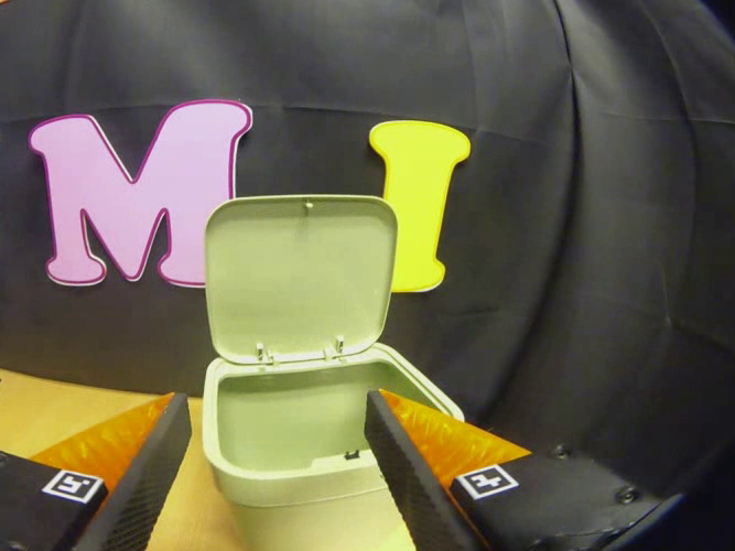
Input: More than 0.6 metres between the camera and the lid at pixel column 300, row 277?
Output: Nope
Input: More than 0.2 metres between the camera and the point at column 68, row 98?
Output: Yep
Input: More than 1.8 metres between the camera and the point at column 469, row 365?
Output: Nope
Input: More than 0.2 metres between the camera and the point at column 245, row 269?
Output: Yep
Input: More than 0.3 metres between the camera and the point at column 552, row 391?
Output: Yep
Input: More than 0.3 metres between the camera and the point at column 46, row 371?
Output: Yep
